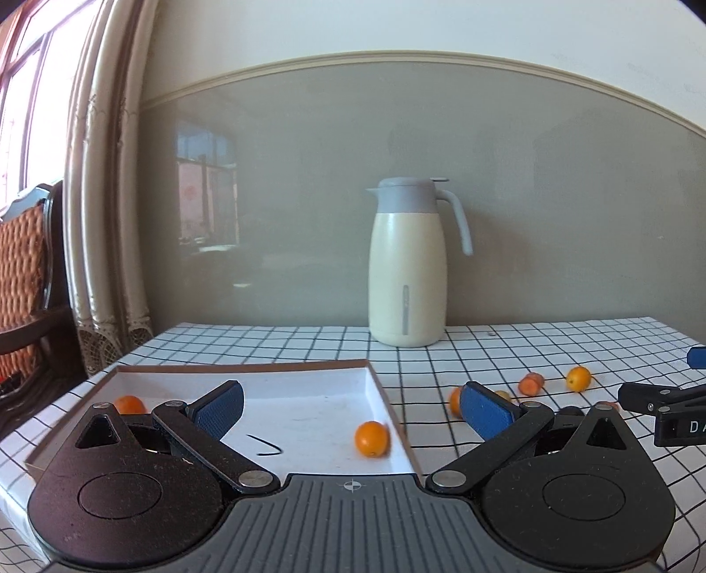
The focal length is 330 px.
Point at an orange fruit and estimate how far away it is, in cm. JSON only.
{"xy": [371, 434], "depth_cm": 27.1}
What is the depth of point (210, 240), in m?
0.653
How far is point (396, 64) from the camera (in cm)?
53.4
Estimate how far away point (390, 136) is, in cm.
57.4
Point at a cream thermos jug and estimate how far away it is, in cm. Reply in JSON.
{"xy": [408, 249], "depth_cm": 49.1}
